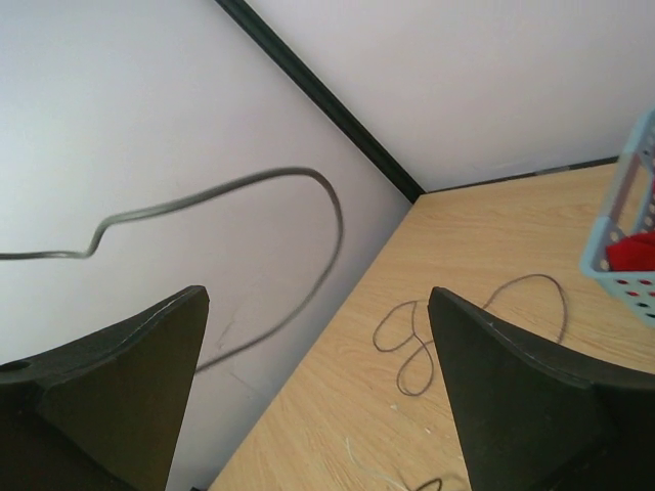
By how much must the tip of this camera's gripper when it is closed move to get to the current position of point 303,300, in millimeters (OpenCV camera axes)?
(-48, 88, 668)

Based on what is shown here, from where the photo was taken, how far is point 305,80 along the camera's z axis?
0.800 m

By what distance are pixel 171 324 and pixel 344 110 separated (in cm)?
78.7

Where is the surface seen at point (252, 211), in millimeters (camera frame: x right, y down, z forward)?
(-150, -71, 774)

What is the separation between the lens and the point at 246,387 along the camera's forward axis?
30.34 inches

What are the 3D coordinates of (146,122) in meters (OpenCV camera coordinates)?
(-0.318, -0.218, 0.692)

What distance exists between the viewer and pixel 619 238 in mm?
333

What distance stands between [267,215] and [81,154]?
328 mm

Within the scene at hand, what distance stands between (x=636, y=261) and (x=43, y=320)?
77.8 cm

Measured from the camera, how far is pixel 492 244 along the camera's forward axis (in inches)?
21.89

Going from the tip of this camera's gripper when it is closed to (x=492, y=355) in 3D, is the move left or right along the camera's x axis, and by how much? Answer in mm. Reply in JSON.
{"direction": "right", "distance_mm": 43}

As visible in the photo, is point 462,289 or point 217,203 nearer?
point 462,289

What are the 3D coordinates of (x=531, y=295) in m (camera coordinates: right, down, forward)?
(0.224, 0.052, 0.445)

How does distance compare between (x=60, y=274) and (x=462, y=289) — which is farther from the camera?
(x=60, y=274)

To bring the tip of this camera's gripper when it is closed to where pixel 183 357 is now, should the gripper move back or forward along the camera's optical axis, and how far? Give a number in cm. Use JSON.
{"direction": "back", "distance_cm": 2.4}

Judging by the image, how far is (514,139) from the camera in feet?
1.989

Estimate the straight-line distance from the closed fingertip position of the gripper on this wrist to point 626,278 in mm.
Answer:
262

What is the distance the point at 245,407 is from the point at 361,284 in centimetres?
32.6

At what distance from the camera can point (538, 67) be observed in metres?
0.490

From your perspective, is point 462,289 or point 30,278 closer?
point 462,289

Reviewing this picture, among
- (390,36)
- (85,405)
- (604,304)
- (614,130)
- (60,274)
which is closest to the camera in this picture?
(85,405)

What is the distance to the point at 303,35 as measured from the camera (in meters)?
0.725

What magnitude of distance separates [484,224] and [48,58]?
2.396ft

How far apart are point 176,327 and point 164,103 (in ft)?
2.272

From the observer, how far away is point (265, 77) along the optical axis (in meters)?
0.781

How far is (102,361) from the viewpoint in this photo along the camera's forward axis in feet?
0.267

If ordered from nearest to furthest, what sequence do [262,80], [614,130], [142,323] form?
[142,323], [614,130], [262,80]
